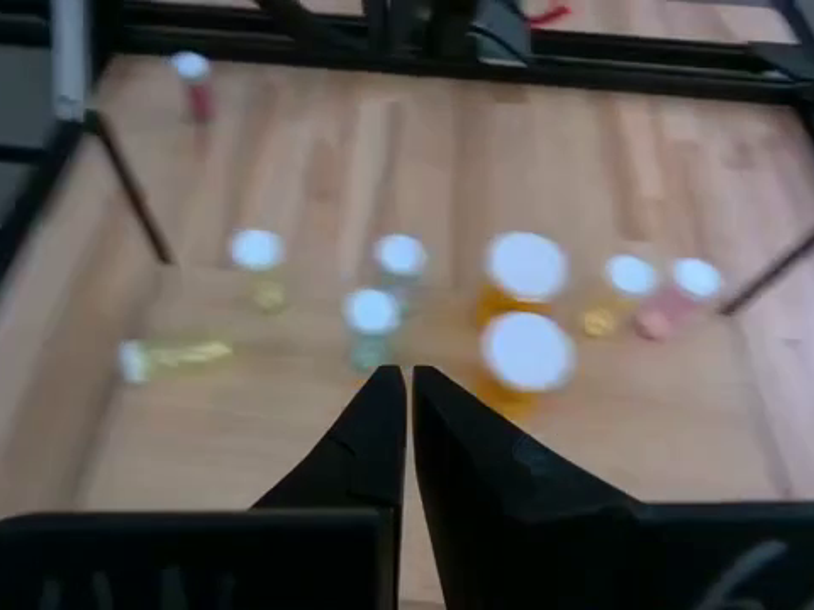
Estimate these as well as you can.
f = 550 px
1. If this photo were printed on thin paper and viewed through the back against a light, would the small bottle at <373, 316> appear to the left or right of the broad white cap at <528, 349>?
Right.
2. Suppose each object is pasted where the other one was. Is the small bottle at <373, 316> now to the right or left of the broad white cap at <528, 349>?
Right.
